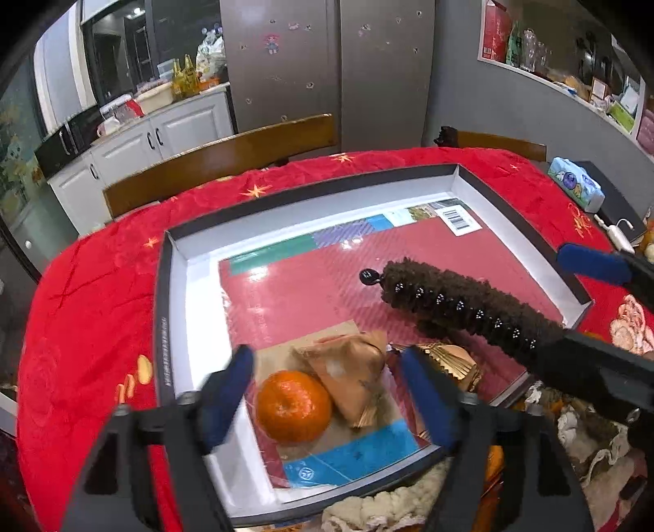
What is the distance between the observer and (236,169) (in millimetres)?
456

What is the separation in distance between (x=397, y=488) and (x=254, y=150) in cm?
53.7

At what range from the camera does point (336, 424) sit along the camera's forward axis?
12.1cm

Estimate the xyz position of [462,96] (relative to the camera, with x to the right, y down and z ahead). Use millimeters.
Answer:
(601, -823, 764)

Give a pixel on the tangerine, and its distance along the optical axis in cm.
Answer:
(293, 406), 10.4 cm

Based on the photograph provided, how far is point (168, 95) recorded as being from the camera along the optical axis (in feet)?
2.847

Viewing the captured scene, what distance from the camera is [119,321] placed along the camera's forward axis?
16.3 cm

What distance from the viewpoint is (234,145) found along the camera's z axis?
1.383ft

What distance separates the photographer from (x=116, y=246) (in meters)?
0.229

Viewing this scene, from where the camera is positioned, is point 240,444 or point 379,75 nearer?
point 240,444

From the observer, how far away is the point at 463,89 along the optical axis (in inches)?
28.91

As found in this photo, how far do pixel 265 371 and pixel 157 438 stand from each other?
8.9 cm

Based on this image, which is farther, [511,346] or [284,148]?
[284,148]

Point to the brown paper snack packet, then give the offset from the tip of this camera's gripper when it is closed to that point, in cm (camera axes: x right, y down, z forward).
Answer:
(354, 375), offset (1.3, 1.0, -1.8)

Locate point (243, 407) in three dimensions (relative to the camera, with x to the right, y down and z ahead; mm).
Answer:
(-50, 74, 127)

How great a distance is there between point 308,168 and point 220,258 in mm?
167

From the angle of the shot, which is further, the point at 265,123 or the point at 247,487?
the point at 265,123

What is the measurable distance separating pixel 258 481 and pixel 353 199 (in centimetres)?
23.1

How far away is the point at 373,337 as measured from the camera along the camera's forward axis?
11.5 centimetres
